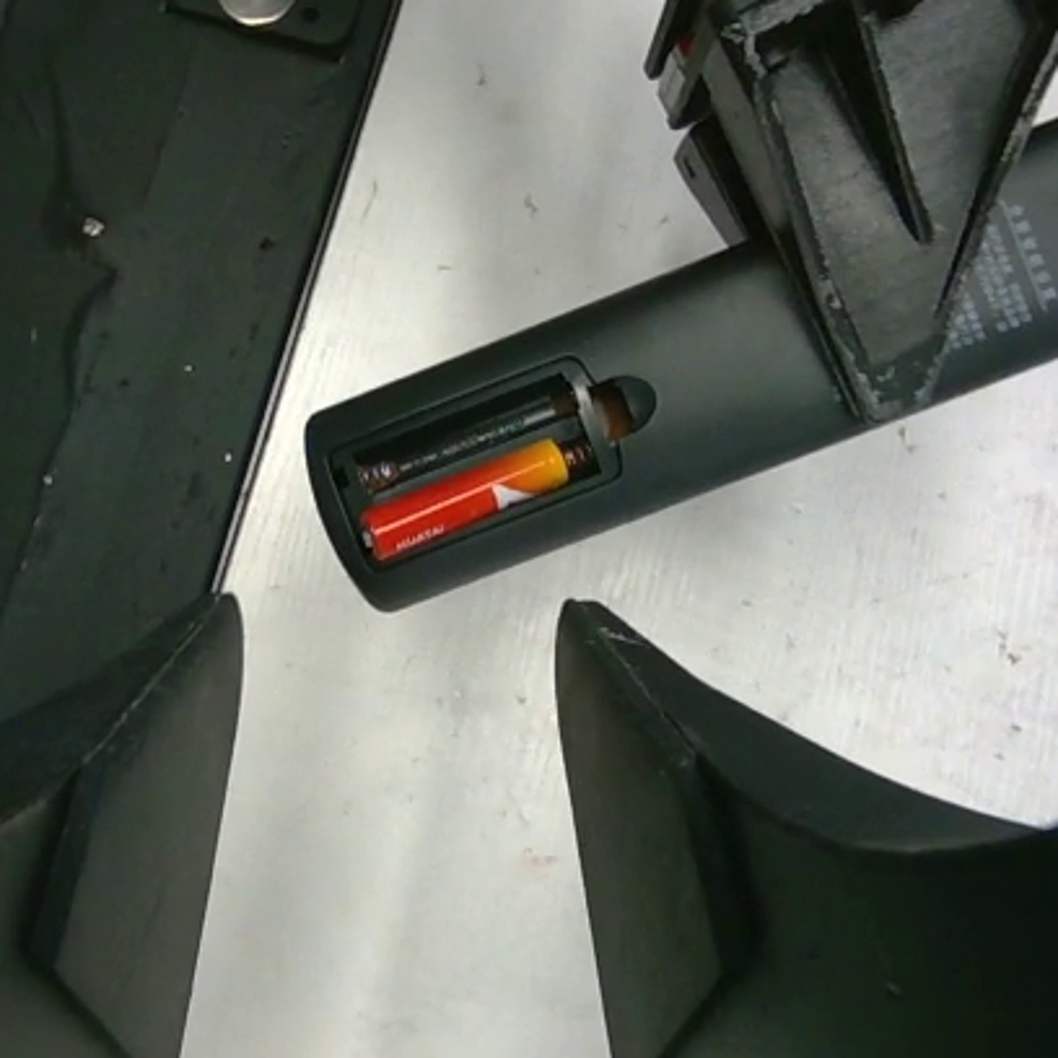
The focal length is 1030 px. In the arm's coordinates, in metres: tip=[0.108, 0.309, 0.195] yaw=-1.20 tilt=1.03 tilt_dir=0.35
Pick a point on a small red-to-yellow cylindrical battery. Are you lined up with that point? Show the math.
Small red-to-yellow cylindrical battery: at (439, 509)
Going straight down, the gripper lands at: (384, 652)
Offset right in the picture ≈ 0.009 m
Offset up in the picture ≈ 0.026 m
Picture right, in the arm's axes = (cos(yaw), sin(yaw)) = (cos(-1.20), sin(-1.20)) = (0.362, -0.932)
Picture up, in the arm's axes = (-sin(yaw), cos(yaw)) = (0.932, 0.362)
Move = offset right × picture right + offset up × picture up = 0.009 × (0.362, -0.932) + 0.026 × (0.932, 0.362) = (0.027, 0.001) m
Target = tip + move = (0.108, 0.309) + (0.027, 0.001) = (0.135, 0.310) m
Length of the move = √(0.027² + 0.001²) = 0.027 m
Lined up (within 0.02 m)? 0.027 ≥ 0.02, so no
